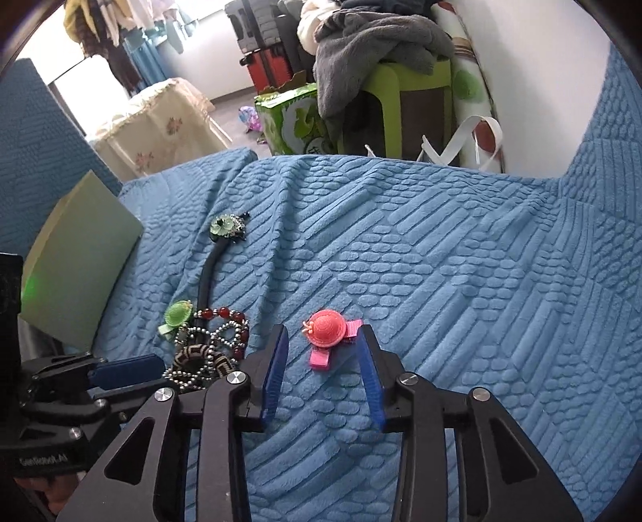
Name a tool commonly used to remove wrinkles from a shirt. A clothes iron
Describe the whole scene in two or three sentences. A black gripper with blue-lined jaws reaches over a quilted blue cover, where a pink hat-shaped clip lies near a cluster of beaded accessories and a green round clip. A pale box sits to the left. Behind the cover are hanging clothes, a cloth-draped piece of furniture, luggage and a pile of fabric on a green piece of furniture.
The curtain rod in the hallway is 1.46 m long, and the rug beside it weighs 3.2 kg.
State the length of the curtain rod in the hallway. 1.46 m
Depth of the pink hat clip at (327, 329) from the viewer (centimetres)? Number only. 13.9
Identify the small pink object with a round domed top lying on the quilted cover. It looks like a hair clip shaped like a miniature hat.
